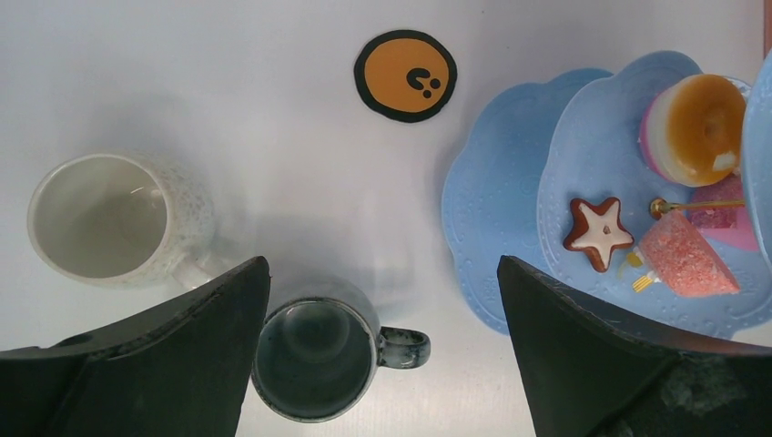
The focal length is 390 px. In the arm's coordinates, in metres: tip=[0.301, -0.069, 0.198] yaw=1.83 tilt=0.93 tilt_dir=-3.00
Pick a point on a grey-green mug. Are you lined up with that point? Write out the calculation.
Grey-green mug: pixel (314, 360)
Where the gripper would land if it went straight down: (350, 250)
Offset right in the picture: about -0.031 m
Offset up in the picture: about -0.089 m
Picture right, in the arm's axes = (cos(yaw), sin(yaw)) = (cos(1.83), sin(1.83)) = (-0.256, 0.967)
Picture up, in the arm's axes = (-sin(yaw), cos(yaw)) = (-0.967, -0.256)
Move = offset right * picture right + offset up * picture up = -0.031 * (-0.256, 0.967) + (-0.089) * (-0.967, -0.256) = (0.094, -0.007) m
Target = tip + move = (0.301, -0.069) + (0.094, -0.007) = (0.395, -0.076) m
Length of the move = sqrt(0.094^2 + (-0.007)^2) = 0.094 m
Lined up (within 0.02 m)? 0.094 >= 0.02, so no
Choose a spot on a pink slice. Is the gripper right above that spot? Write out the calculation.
Pink slice: pixel (687, 259)
Where the gripper would land if it went straight down: (350, 250)
Offset right in the picture: about 0.180 m
Offset up in the picture: about -0.003 m
Picture right, in the arm's axes = (cos(yaw), sin(yaw)) = (cos(1.83), sin(1.83)) = (-0.256, 0.967)
Picture up, in the arm's axes = (-sin(yaw), cos(yaw)) = (-0.967, -0.256)
Move = offset right * picture right + offset up * picture up = 0.180 * (-0.256, 0.967) + (-0.003) * (-0.967, -0.256) = (-0.043, 0.175) m
Target = tip + move = (0.301, -0.069) + (-0.043, 0.175) = (0.258, 0.106) m
Length of the move = sqrt((-0.043)^2 + 0.175^2) = 0.180 m
Lined up (within 0.02 m)? 0.180 >= 0.02, so no
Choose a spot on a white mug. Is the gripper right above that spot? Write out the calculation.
White mug: pixel (100, 216)
Where the gripper would land if it went straight down: (350, 250)
Offset right in the picture: about -0.182 m
Offset up in the picture: about 0.028 m
Picture right, in the arm's axes = (cos(yaw), sin(yaw)) = (cos(1.83), sin(1.83)) = (-0.256, 0.967)
Picture up, in the arm's axes = (-sin(yaw), cos(yaw)) = (-0.967, -0.256)
Move = offset right * picture right + offset up * picture up = -0.182 * (-0.256, 0.967) + 0.028 * (-0.967, -0.256) = (0.020, -0.183) m
Target = tip + move = (0.301, -0.069) + (0.020, -0.183) = (0.321, -0.252) m
Length of the move = sqrt(0.020^2 + (-0.183)^2) = 0.184 m
Lined up (within 0.02 m)? 0.184 >= 0.02, so no
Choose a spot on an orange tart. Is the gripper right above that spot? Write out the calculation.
Orange tart: pixel (696, 127)
Where the gripper would land if it went straight down: (350, 250)
Offset right in the picture: about 0.199 m
Offset up in the picture: about 0.076 m
Picture right, in the arm's axes = (cos(yaw), sin(yaw)) = (cos(1.83), sin(1.83)) = (-0.256, 0.967)
Picture up, in the arm's axes = (-sin(yaw), cos(yaw)) = (-0.967, -0.256)
Move = offset right * picture right + offset up * picture up = 0.199 * (-0.256, 0.967) + 0.076 * (-0.967, -0.256) = (-0.124, 0.173) m
Target = tip + move = (0.301, -0.069) + (-0.124, 0.173) = (0.177, 0.104) m
Length of the move = sqrt((-0.124)^2 + 0.173^2) = 0.213 m
Lined up (within 0.02 m)? 0.213 >= 0.02, so no
